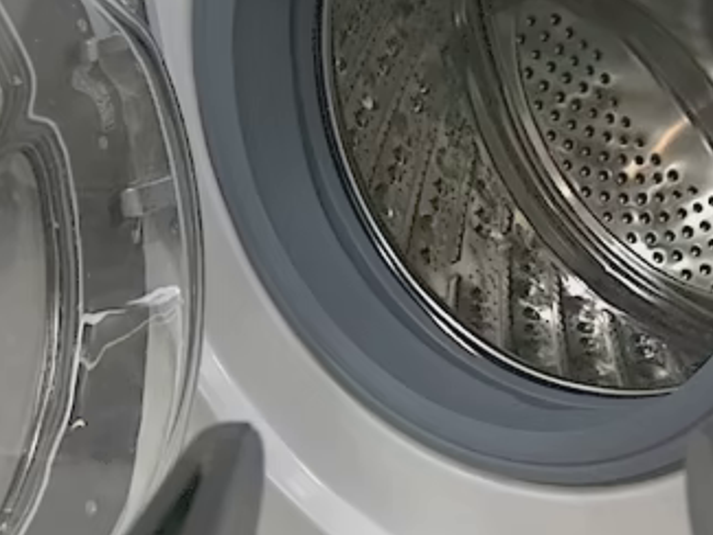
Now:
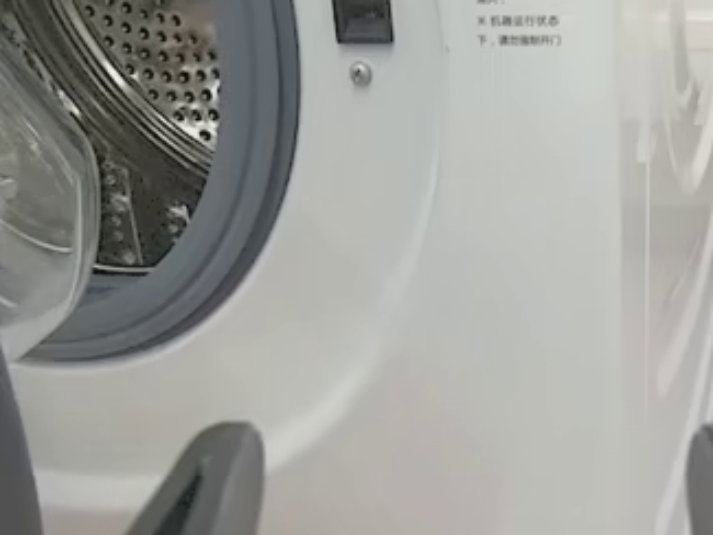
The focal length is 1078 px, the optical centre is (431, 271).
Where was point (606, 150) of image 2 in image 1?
out of view
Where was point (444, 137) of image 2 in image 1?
out of view
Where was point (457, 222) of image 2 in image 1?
out of view
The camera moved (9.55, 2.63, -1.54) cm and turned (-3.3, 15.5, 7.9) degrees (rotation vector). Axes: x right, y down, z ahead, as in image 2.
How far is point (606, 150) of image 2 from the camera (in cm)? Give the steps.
Match in image 1: out of view, so can't triangulate
Depth by eye ≈ 36.2 cm
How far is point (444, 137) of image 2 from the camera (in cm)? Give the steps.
Match in image 1: out of view, so can't triangulate
Depth by eye ≈ 38.3 cm
